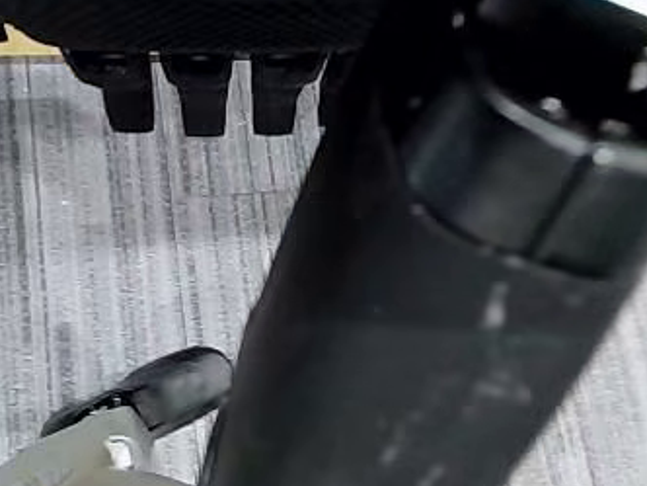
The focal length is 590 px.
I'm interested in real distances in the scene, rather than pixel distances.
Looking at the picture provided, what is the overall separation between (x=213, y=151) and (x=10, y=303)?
27.7 cm

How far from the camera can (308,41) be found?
7.5 centimetres

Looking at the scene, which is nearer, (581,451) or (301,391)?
(301,391)

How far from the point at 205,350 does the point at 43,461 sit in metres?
0.249

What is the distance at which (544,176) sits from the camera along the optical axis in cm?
5.1

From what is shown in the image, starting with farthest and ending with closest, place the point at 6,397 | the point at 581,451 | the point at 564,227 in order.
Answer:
the point at 581,451 → the point at 6,397 → the point at 564,227

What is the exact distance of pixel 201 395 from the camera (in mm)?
610

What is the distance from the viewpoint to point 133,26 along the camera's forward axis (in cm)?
6.8

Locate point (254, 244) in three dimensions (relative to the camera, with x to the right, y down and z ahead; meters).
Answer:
(-0.081, 0.003, 0.678)

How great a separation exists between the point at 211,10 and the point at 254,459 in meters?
0.054

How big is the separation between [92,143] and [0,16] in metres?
0.620

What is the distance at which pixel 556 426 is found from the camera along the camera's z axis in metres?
0.797

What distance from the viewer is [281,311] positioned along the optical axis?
0.221 ft

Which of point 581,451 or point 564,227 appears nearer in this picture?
point 564,227

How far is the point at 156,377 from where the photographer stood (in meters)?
0.599

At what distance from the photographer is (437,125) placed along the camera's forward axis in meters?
0.051

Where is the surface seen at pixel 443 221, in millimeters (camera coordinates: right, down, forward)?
(10, -2, 54)

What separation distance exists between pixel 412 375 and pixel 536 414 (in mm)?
15

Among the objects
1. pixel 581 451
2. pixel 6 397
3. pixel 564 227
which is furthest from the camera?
pixel 581 451

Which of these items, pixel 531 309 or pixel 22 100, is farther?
pixel 22 100

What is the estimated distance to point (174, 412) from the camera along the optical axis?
23.37 inches

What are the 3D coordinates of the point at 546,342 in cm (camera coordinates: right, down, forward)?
(2.1, 0.9, 6.0)

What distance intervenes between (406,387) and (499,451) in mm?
15
